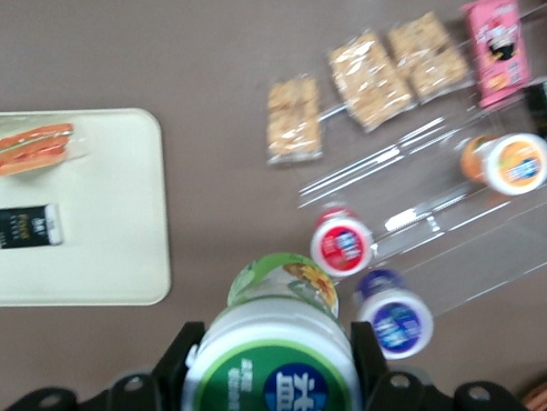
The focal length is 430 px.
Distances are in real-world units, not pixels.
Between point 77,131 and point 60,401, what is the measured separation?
21.70 inches

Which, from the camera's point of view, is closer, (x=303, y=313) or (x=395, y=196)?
(x=303, y=313)

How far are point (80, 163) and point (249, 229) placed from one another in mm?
246

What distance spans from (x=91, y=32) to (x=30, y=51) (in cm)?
8.8

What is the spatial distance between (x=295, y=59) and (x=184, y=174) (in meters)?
0.212

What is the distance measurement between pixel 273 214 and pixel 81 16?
1.191 ft

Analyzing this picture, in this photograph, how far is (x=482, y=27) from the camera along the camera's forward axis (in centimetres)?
45.4

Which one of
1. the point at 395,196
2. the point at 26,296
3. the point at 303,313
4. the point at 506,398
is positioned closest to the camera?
the point at 506,398

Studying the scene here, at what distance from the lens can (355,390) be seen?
4.85 inches

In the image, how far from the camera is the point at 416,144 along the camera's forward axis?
0.544m

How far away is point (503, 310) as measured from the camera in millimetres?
567

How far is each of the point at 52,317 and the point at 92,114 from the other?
29.5 centimetres

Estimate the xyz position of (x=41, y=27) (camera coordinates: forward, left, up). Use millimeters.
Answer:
(578, 305, 236)

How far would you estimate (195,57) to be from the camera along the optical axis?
0.561m

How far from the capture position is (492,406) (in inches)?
3.61

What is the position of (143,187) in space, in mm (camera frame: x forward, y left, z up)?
(593, 174, 25)

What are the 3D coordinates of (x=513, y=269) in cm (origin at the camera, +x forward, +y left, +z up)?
(55.7, -32.6, -8.7)

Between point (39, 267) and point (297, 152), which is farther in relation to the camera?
point (39, 267)

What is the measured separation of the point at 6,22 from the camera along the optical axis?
0.583m

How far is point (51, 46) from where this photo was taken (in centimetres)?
58.0

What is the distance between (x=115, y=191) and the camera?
599mm

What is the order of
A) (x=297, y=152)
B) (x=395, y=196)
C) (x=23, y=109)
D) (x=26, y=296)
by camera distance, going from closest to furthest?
1. (x=297, y=152)
2. (x=395, y=196)
3. (x=23, y=109)
4. (x=26, y=296)

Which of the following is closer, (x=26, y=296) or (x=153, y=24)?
(x=153, y=24)
